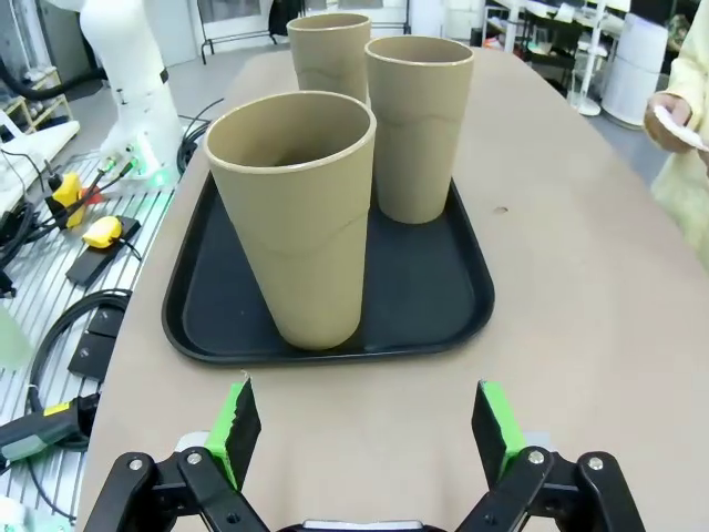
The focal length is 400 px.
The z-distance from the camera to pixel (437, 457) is 23.2 cm.
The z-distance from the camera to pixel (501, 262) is 33.8 cm.
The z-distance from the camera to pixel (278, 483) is 22.3 cm.
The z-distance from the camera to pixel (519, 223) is 37.3 cm.
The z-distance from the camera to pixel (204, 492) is 8.1 cm.
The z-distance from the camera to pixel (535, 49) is 221.7 cm.
